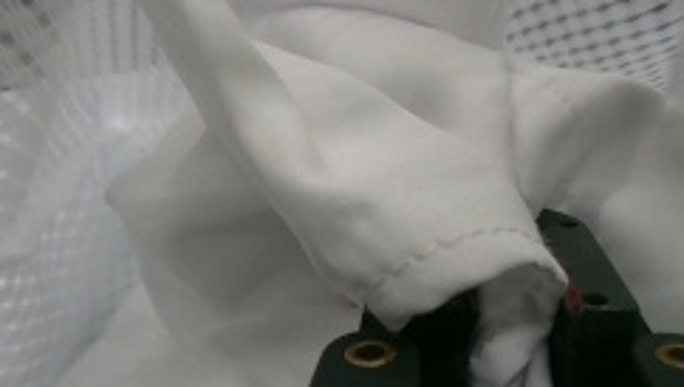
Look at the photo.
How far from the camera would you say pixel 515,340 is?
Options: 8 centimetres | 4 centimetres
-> 8 centimetres
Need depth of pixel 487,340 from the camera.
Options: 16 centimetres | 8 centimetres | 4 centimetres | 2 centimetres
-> 8 centimetres
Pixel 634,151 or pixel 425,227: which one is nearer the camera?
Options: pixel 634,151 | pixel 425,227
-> pixel 425,227
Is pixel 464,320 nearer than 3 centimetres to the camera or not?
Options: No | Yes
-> No
